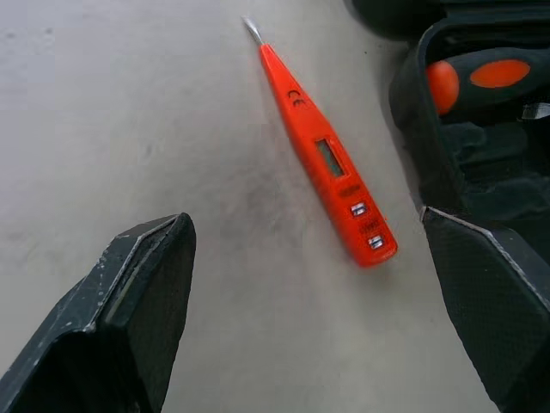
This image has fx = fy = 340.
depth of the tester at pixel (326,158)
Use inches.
It's roughly 5.8 inches from the lens.

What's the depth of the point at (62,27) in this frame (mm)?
I'd say 146 millimetres.

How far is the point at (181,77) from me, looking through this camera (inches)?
About 6.0 inches.

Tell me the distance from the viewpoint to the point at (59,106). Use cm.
It's roughly 13.5 centimetres from the lens.

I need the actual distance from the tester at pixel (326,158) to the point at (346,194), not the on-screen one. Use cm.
Roughly 1.8 centimetres in a straight line.

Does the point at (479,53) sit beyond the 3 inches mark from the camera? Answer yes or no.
yes

